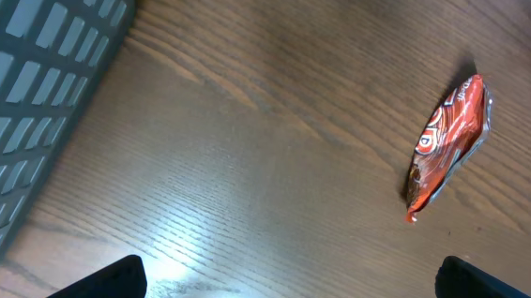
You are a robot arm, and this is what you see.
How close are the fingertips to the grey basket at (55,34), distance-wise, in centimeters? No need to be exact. 20 centimeters
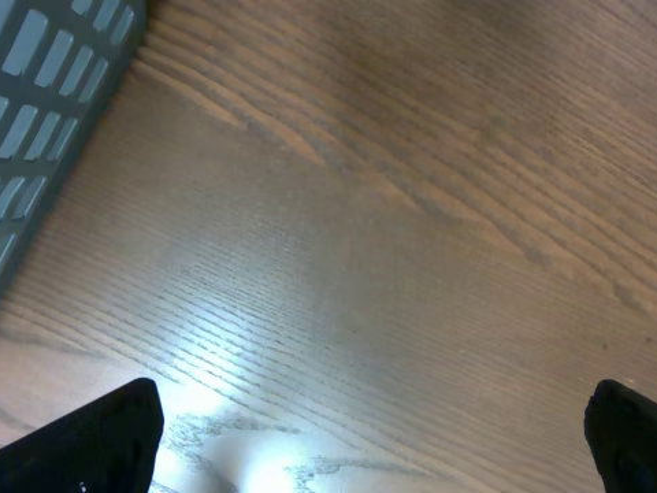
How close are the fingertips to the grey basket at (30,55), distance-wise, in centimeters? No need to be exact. 20 centimeters
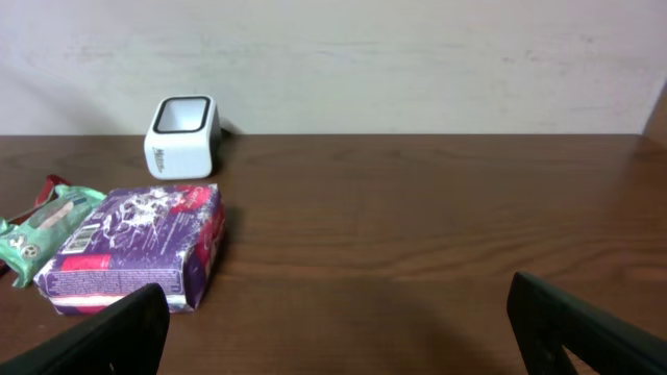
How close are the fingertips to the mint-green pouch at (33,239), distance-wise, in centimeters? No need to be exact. 36 centimeters
